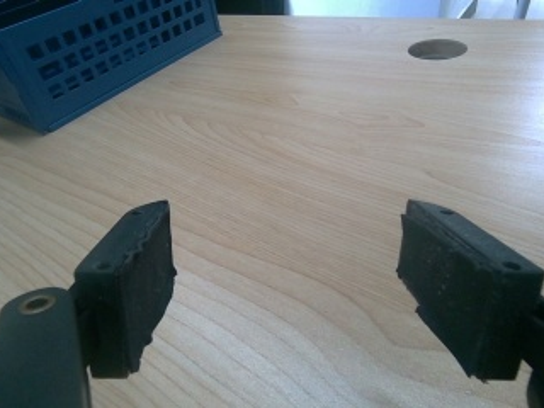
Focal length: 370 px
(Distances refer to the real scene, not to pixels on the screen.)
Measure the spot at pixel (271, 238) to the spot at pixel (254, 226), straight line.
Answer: It comes to 1.4 cm.
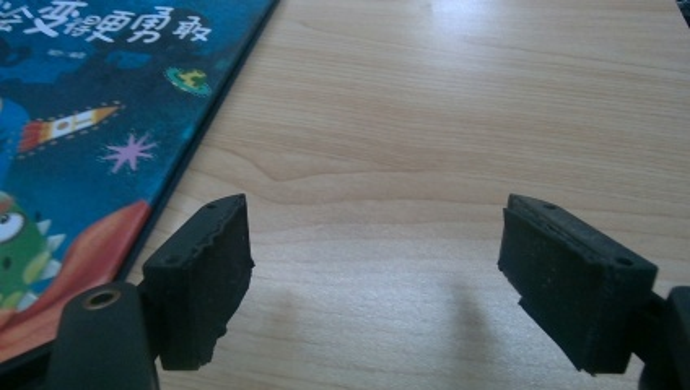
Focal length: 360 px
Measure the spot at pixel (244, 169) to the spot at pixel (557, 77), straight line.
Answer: It comes to 15.8 cm.
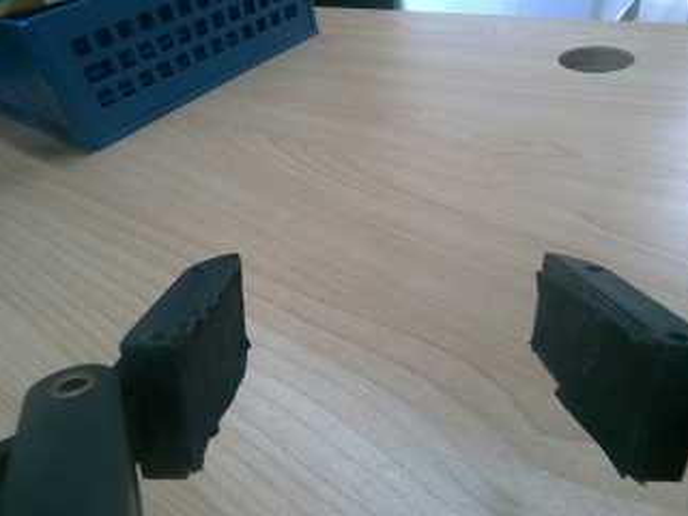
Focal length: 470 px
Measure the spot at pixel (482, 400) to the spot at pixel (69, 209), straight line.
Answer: It comes to 26.5 cm.
